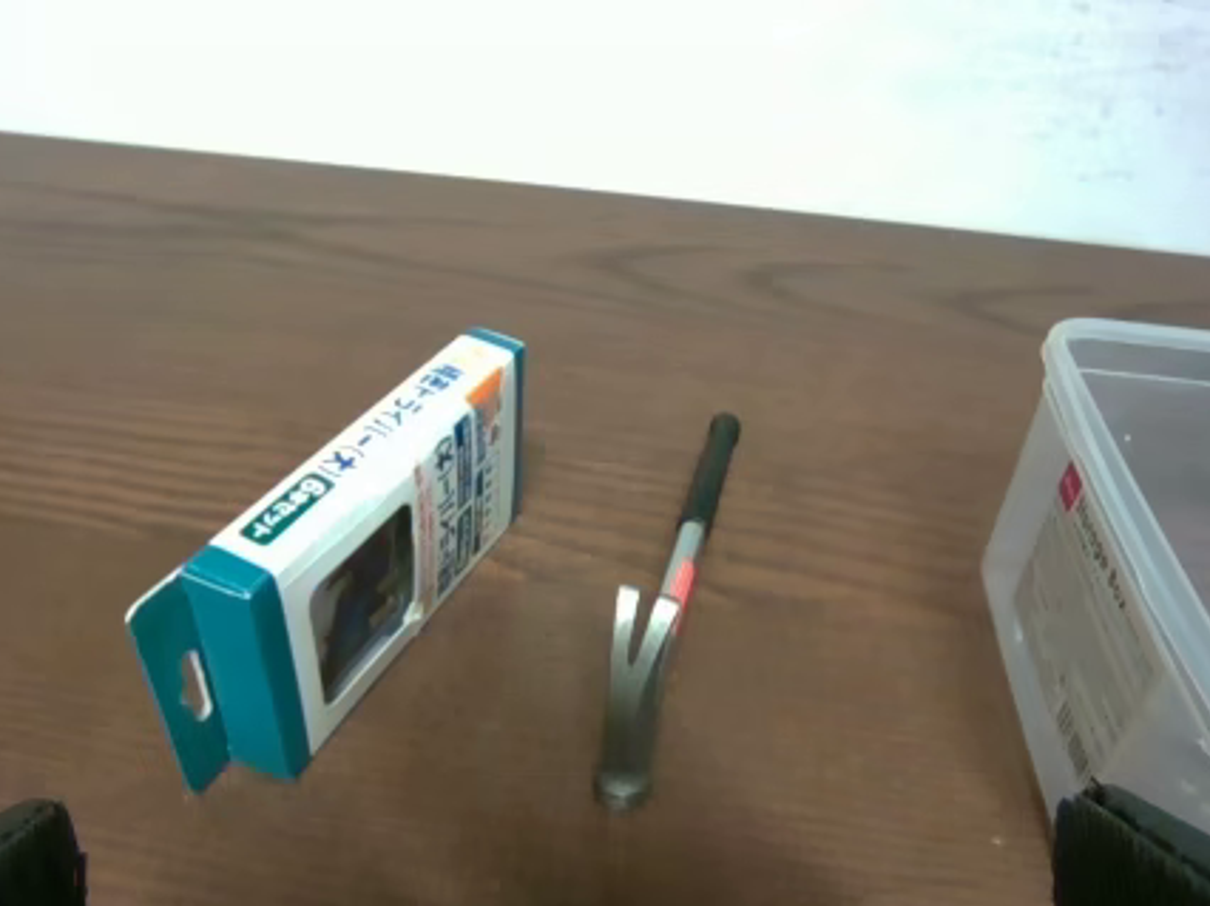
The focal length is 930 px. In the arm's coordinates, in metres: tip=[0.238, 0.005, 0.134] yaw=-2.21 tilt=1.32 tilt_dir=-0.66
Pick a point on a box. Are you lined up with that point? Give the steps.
Box: pixel (271, 629)
Where the gripper would land if lowered straight down: below the image
Gap right in the image: about -0.072 m
Gap up in the image: about 0.101 m
Image right, in the arm's axes = (cos(yaw), sin(yaw)) = (cos(-2.21), sin(-2.21)) = (-0.597, -0.803)
Image up, in the arm's axes = (-sin(yaw), cos(yaw)) = (0.803, -0.597)
Move = gap right * image right + gap up * image up = -0.072 * (-0.597, -0.803) + 0.101 * (0.803, -0.597) = (0.124, -0.002) m
Goal = tip + move = (0.238, 0.005) + (0.124, -0.002) = (0.362, 0.003) m
Distance to move = sqrt(0.124^2 + (-0.002)^2) = 0.124 m
Lined up (within 0.02 m)? 0.124 >= 0.02, so no
